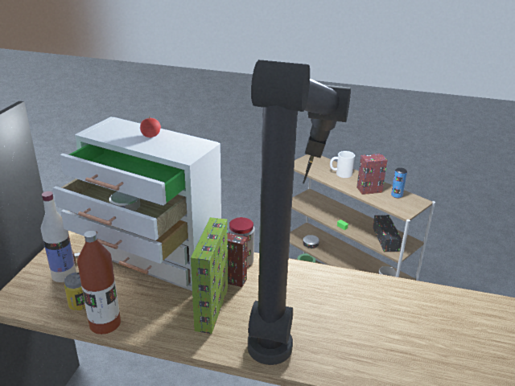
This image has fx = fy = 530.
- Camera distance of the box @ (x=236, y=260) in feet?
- Around 5.3 ft.
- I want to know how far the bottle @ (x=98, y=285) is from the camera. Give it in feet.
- I'd estimate 4.6 ft.
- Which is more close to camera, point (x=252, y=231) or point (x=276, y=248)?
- Point (x=276, y=248) is closer.
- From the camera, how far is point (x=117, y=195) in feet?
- 5.1 ft, roughly.
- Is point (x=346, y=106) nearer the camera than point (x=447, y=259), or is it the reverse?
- Point (x=346, y=106) is closest.
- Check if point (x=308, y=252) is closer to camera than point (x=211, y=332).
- No
